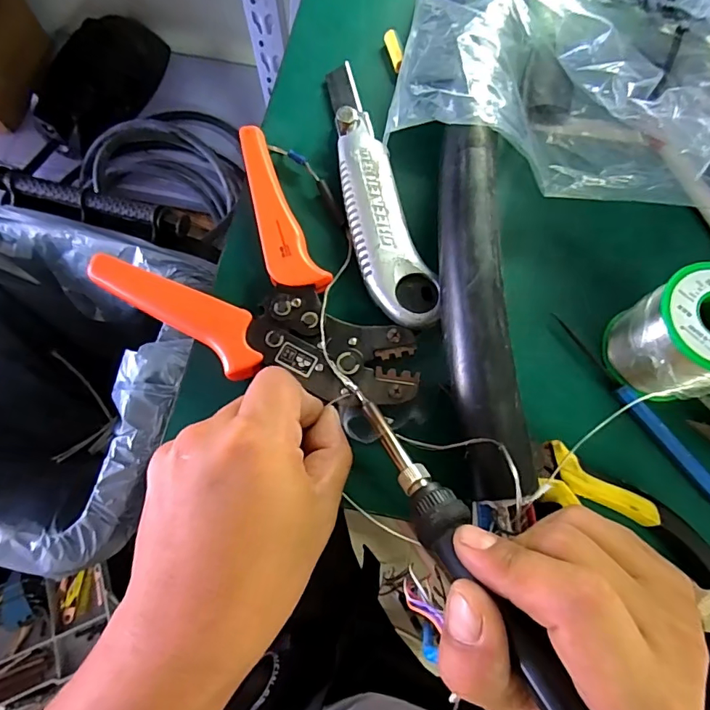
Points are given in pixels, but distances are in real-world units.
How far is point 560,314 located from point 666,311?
0.207ft

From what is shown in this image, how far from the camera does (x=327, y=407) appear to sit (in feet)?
0.78

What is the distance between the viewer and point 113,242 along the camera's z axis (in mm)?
608

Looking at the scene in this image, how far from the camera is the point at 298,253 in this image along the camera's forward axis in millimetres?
266

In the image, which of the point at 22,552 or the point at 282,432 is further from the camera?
the point at 22,552

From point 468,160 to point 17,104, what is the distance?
4.375 ft

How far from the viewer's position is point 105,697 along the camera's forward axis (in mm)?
164

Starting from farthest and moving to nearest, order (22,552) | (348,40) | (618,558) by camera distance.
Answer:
1. (22,552)
2. (348,40)
3. (618,558)

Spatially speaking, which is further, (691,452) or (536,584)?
(691,452)

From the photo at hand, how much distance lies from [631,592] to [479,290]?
135mm

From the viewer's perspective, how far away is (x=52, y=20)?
1159mm

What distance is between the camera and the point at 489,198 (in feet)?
0.82

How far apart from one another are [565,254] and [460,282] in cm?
8.9

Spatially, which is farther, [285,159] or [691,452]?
[285,159]

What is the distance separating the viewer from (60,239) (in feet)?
2.01

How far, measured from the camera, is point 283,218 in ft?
0.90

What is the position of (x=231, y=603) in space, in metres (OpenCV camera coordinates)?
(-0.044, 0.088, 0.169)

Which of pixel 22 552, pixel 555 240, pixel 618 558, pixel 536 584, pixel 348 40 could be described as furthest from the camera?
pixel 22 552

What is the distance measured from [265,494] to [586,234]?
0.779ft

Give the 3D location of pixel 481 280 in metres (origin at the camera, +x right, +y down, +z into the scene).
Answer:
(0.061, -0.036, 0.232)

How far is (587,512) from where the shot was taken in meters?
0.18

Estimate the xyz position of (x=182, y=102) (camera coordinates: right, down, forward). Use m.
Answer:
(-0.434, -0.636, 1.206)
